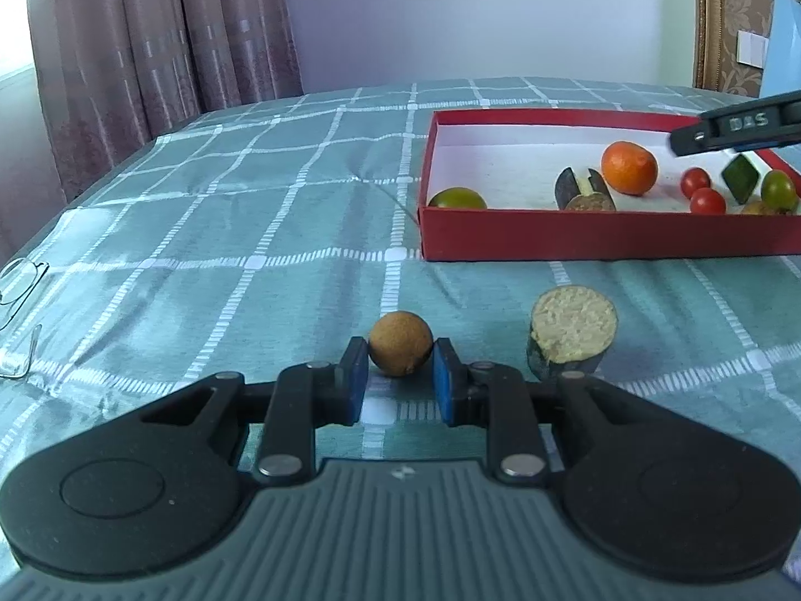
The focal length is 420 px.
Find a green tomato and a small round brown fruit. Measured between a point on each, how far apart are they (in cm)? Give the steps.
Green tomato: pixel (452, 196), depth: about 22.7 cm
Small round brown fruit: pixel (400, 341), depth: about 15.1 cm
Offset in the image plane: about 6.9 cm
Depth offset = 22.7 - 15.1 = 7.6 cm
Straight-line distance = sqrt(offset in the image plane^2 + depth offset^2) = sqrt(6.9^2 + 7.6^2) = 10.3 cm
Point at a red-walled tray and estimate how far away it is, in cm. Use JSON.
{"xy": [486, 151], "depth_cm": 35.5}
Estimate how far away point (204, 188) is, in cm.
35.7
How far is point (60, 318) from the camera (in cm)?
20.8
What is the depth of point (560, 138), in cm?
35.5
